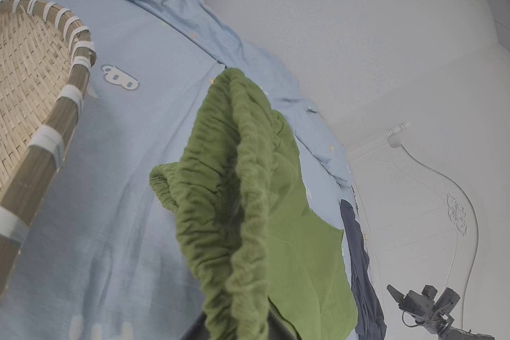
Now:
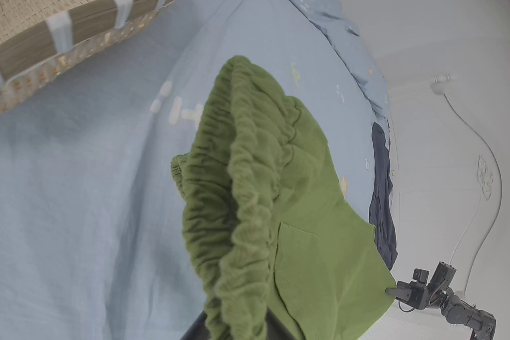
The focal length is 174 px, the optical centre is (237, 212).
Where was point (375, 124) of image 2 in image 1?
[343, 201]
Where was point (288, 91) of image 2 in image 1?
hidden
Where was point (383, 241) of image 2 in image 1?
[370, 320]
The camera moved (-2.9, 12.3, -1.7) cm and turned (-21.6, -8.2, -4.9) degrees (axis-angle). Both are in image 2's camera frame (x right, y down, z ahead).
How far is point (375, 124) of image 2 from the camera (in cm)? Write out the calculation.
Match in image 1: (343, 201)
Lens distortion: too large to triangulate
Estimated depth ≈ 51.2 cm
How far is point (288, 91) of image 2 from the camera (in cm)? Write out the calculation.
Match in image 1: hidden, so can't triangulate
Estimated depth ≈ 21.6 cm
